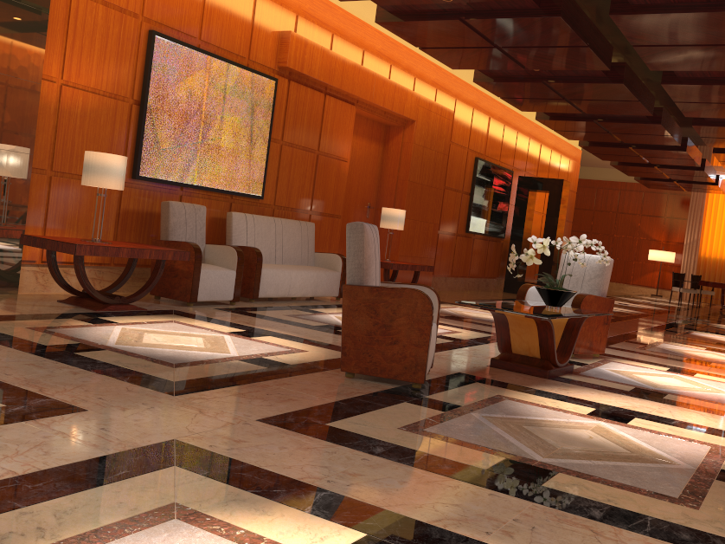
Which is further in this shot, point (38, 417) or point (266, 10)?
point (266, 10)

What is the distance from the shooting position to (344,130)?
10.6 metres

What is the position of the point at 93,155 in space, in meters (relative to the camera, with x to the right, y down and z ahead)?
(-2.17, -0.94, 6.23)

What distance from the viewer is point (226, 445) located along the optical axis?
3.05 metres

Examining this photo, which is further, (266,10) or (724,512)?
(266,10)

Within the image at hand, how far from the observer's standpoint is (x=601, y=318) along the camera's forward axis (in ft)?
23.5

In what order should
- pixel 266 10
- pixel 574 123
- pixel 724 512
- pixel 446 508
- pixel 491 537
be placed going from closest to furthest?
pixel 491 537
pixel 446 508
pixel 724 512
pixel 266 10
pixel 574 123

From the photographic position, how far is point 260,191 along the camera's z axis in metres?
9.17

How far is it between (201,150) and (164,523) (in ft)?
21.1

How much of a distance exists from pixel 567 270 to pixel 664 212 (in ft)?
65.2

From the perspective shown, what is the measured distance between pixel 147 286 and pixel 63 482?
4362mm

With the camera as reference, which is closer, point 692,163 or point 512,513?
point 512,513

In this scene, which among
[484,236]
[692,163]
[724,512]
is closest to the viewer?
[724,512]

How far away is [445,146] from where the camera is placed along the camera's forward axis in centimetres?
1308

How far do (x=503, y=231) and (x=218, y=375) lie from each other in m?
12.6

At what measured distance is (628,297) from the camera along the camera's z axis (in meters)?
21.6

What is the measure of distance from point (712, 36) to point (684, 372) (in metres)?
3.38

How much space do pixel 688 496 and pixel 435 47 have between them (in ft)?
24.1

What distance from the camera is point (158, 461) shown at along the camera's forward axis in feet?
9.08

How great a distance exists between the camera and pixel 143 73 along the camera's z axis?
748cm

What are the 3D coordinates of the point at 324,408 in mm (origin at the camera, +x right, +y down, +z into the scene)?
(-193, 685, 3873)

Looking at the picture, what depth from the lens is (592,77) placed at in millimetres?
10278

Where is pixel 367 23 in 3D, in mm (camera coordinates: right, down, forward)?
(67, -3503, 10781)
